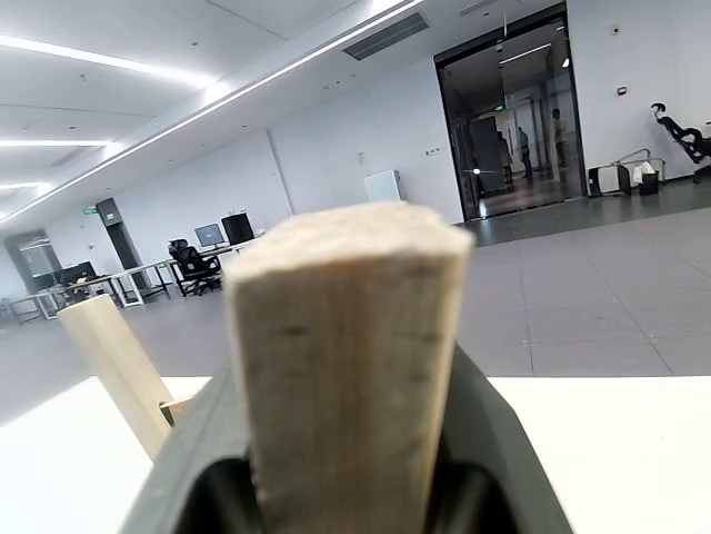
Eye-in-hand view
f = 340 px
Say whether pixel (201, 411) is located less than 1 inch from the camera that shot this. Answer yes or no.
no
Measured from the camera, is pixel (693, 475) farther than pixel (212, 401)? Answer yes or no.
yes
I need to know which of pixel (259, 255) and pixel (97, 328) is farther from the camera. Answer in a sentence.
I'd go with pixel (97, 328).
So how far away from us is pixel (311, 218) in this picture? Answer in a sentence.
It's about 2.9 inches away.
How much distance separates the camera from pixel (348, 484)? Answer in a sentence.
It's 2.4 inches away.
